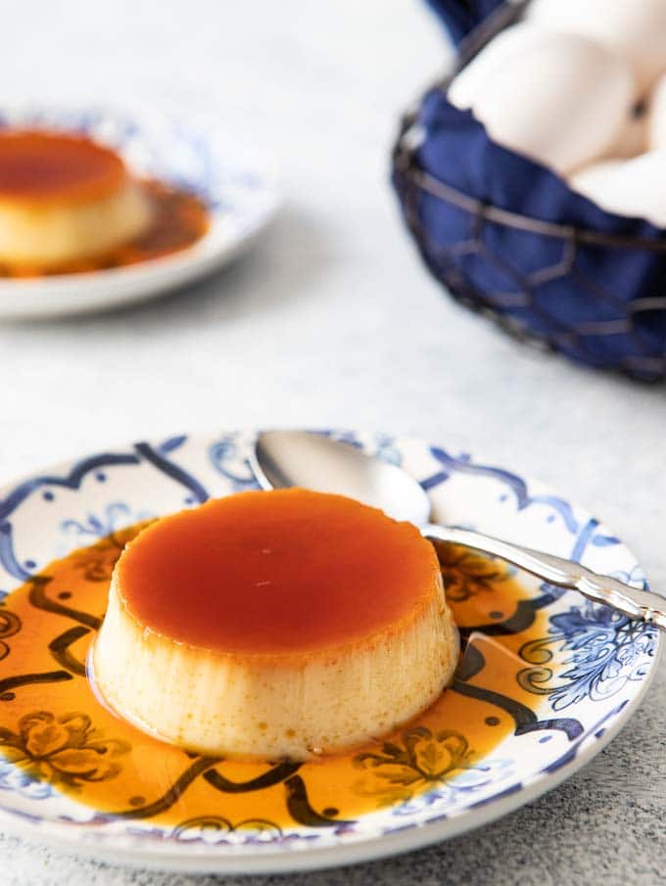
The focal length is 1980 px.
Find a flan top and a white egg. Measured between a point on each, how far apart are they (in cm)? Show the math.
Flan top: at (275, 574), depth ≈ 45.4 cm
White egg: at (547, 94), depth ≈ 57.7 cm
Gap in the image plane ≈ 15.2 cm
Depth gap = 57.7 − 45.4 = 12.3 cm
Total distance = √(gap in the image plane² + depth gap²) = √(15.2² + 12.3²) = 19.6 cm
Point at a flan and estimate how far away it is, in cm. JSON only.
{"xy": [275, 627], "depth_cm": 43.9}
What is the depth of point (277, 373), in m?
0.655
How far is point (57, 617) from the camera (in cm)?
47.8
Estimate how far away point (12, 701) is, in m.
0.444
